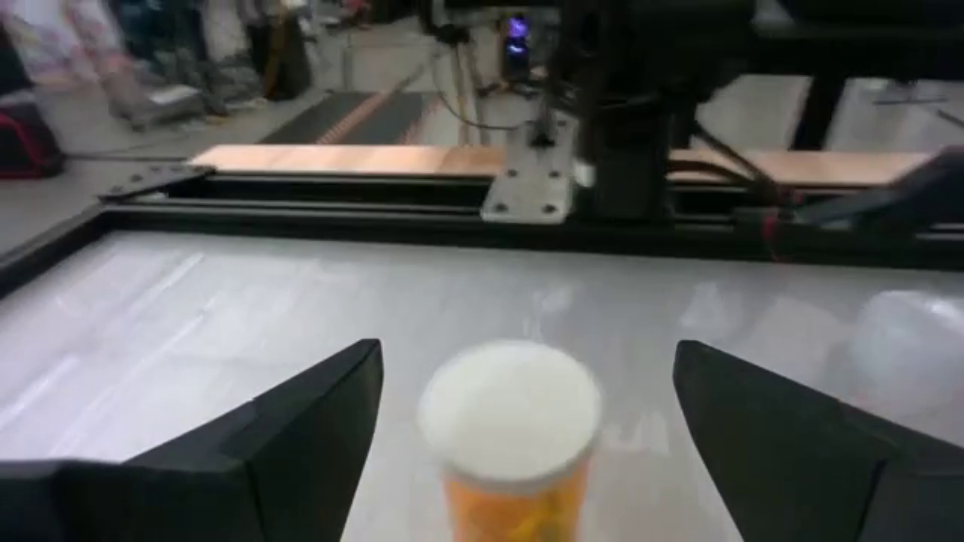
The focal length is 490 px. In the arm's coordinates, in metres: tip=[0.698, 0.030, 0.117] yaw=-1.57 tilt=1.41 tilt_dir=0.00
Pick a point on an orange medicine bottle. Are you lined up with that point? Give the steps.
Orange medicine bottle: pixel (509, 441)
Where the gripper would land if lowered straight down: (531, 410)
Offset right in the picture ≈ -0.006 m
Offset up in the picture ≈ -0.007 m
Picture right, in the arm's axes = (cos(yaw), sin(yaw)) = (cos(-1.57), sin(-1.57)) = (0.001, -1.000)
Picture up, in the arm's axes = (-sin(yaw), cos(yaw)) = (1.000, 0.001)
Move = offset right × picture right + offset up × picture up = -0.006 × (0.001, -1.000) + (-0.007) × (1.000, 0.001) = (-0.007, 0.006) m
New position = tip + move = (0.698, 0.030) + (-0.007, 0.006) = (0.691, 0.036) m
Distance to move = √((-0.007)² + 0.006²) = 0.009 m
Lined up (within 0.02 m)? 0.009 < 0.02, so yes
